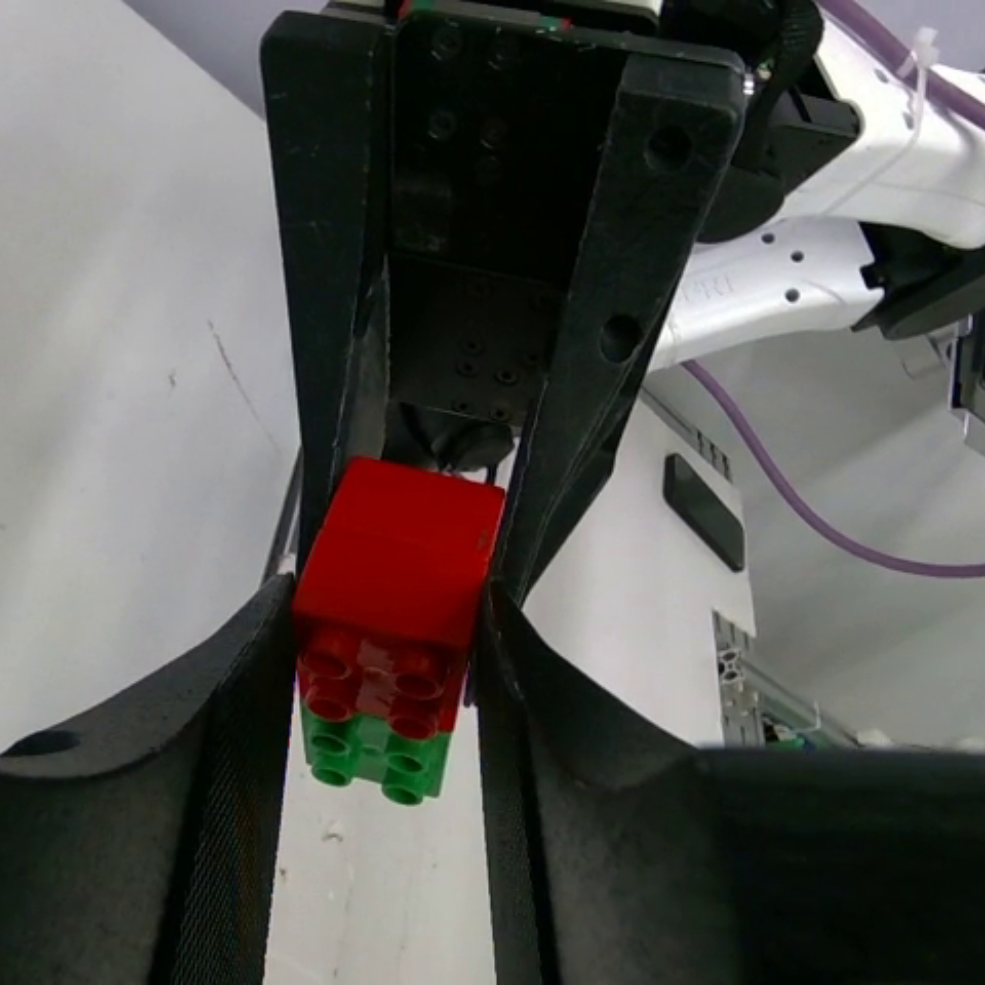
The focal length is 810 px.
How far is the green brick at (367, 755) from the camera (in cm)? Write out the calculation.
Real size ≈ 2.8 cm
Edges: (304, 741), (442, 773)
Size in pixels = √((442 - 304)² + (773 - 741)²) = 142 px
Distance from the camera = focal length × real size / size in pixels = 810 × 2.8 / 142 = 16.0 cm
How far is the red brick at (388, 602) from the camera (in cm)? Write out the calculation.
Real size ≈ 4.7 cm
Edges: (364, 713), (417, 470)
Size in pixels = √((417 - 364)² + (713 - 470)²) = 249 px
Distance from the camera = focal length × real size / size in pixels = 810 × 4.7 / 249 = 15.3 cm
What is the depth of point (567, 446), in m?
0.151
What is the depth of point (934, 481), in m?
1.086
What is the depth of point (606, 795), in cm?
5.2
